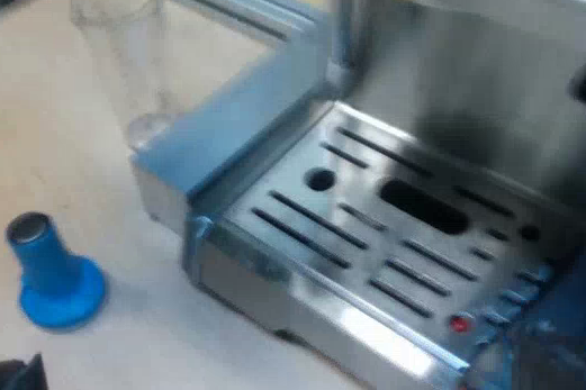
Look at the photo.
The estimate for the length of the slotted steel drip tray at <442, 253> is 6.4 inches.
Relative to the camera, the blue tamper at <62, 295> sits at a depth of 15.2 inches.
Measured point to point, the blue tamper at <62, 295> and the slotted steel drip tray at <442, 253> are 8.2 inches apart.
